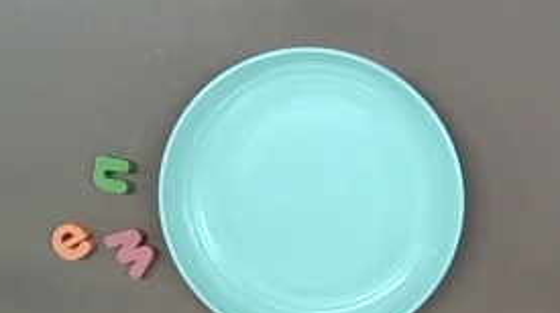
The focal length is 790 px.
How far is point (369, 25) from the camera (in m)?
0.514
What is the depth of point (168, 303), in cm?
55.6
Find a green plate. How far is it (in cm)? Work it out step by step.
Location: (310, 181)
Endpoints: (159, 197), (463, 197)
Size in pixels = 463 - 159 = 304 px
Physical size ≈ 19.8 cm
Distance from the camera = focal length × physical size / size in pixels = 790 × 19.8 / 304 = 51.5 cm
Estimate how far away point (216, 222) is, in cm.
53.5
